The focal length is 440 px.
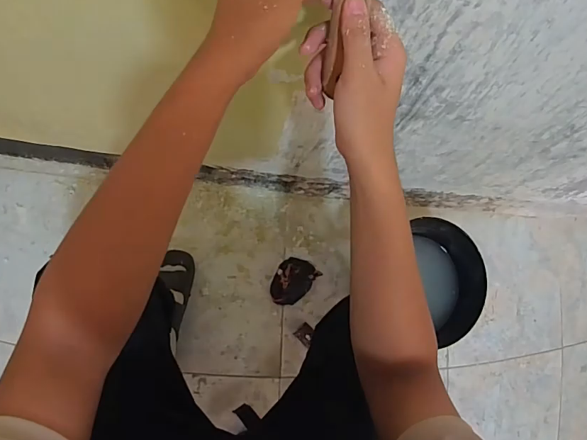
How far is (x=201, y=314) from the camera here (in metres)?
0.88

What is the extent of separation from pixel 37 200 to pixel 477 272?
36.24 inches

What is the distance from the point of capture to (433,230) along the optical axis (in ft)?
2.57

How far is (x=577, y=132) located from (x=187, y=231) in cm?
79.0

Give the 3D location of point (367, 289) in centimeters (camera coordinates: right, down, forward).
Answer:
(7.1, 6.9, 41.7)

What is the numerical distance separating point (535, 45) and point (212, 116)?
39.2 cm

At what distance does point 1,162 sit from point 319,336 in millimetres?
810

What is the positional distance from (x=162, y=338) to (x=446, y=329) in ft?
1.73

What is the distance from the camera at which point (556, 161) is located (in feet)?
2.42

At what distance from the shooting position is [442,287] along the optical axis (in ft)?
2.57

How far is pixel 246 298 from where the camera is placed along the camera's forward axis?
90.3cm

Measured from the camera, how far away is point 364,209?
1.253 feet

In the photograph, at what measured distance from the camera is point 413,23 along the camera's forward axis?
41.5 cm

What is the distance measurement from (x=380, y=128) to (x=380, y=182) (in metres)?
0.05

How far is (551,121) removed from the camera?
0.60m

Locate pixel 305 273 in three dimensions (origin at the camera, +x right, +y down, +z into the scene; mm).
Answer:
(26, 111, 893)

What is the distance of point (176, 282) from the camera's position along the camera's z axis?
824 millimetres

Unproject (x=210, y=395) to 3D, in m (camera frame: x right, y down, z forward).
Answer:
(-0.163, 0.367, 0.834)
